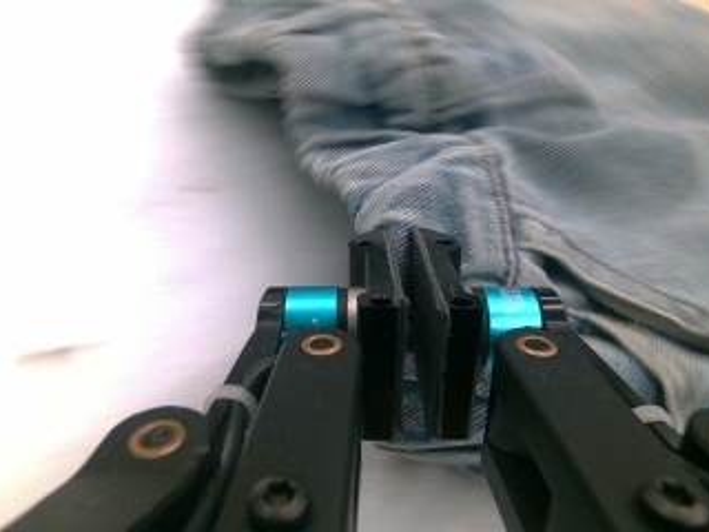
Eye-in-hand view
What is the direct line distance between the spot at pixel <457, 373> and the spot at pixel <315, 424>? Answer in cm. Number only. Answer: 3.4
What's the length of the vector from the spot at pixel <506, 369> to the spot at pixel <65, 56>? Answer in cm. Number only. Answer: 23.4
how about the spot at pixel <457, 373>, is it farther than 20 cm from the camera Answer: No
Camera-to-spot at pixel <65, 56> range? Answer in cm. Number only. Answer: 21.3
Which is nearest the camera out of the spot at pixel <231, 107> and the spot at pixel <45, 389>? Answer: spot at pixel <45, 389>
